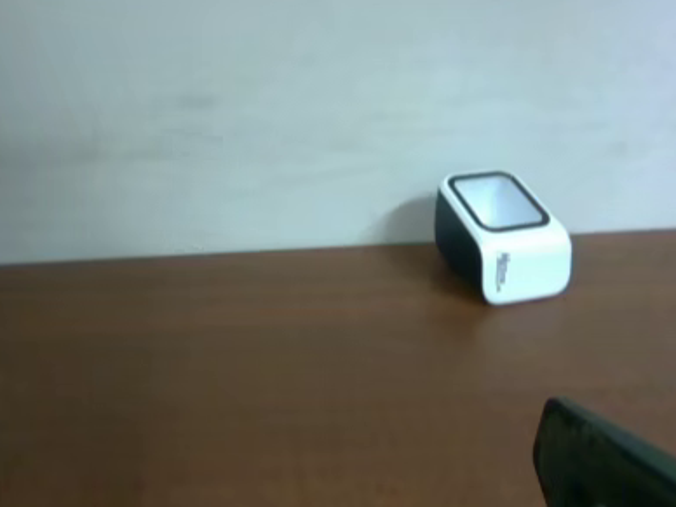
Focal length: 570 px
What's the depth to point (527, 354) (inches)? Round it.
Looks like 19in.

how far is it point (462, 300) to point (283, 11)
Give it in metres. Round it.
Roughly 0.32m.

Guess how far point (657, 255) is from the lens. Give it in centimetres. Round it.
Around 64cm.

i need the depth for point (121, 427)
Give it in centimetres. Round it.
That's 38cm.

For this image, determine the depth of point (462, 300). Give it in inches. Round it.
Roughly 22in.

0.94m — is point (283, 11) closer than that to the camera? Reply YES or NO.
YES.

